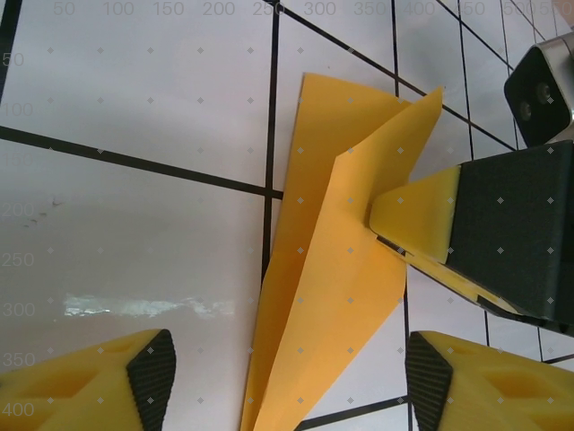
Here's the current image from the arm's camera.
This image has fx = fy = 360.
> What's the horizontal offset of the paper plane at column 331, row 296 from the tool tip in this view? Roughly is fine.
Right by 0.02 m.
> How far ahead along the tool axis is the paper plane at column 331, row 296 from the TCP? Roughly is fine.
0.06 m.
